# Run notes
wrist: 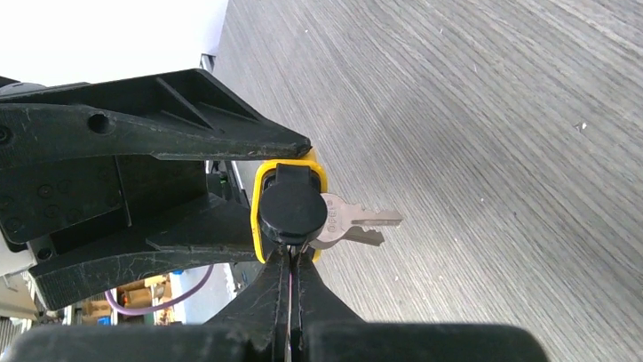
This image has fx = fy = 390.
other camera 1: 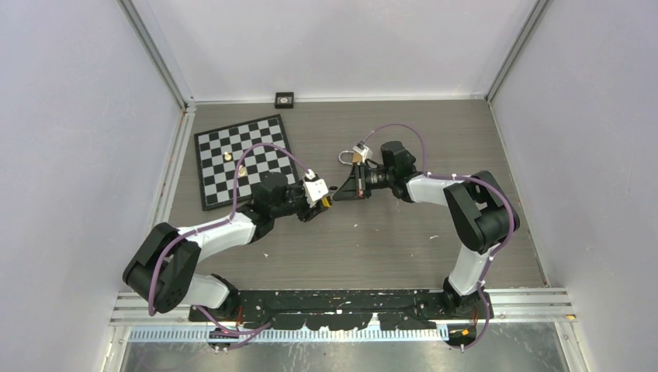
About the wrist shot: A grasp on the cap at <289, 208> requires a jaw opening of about 0.8 inches.
